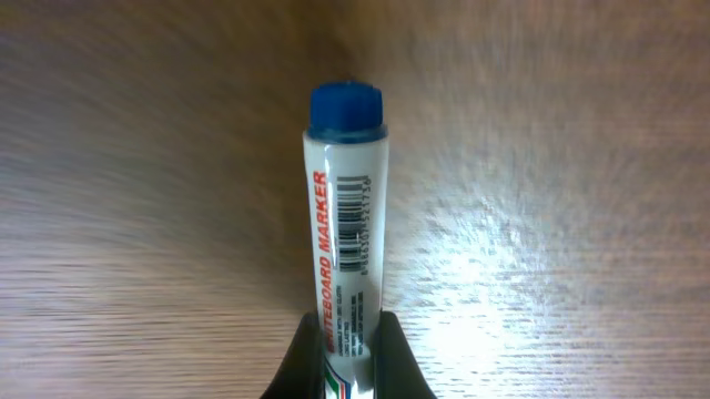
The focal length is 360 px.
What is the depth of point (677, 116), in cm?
8.3
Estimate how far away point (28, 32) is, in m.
0.072
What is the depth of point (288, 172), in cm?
8.6
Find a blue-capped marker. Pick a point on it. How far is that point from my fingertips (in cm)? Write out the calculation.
Where the fingertips would meet: at (351, 330), depth ~ 9.5 cm
Blue-capped marker: at (346, 144), depth ~ 6.3 cm
Forward = object depth - fingertip depth = 6.3 - 9.5 = -3.2 cm
Right of the fingertips ~ -0.1 cm
Down from the fingertips ~ -4.4 cm
Distance = sqrt(forward**2 + right**2 + down**2) = sqrt((-3.2)**2 + (-0.1)**2 + (-4.4)**2) = 5.4 cm
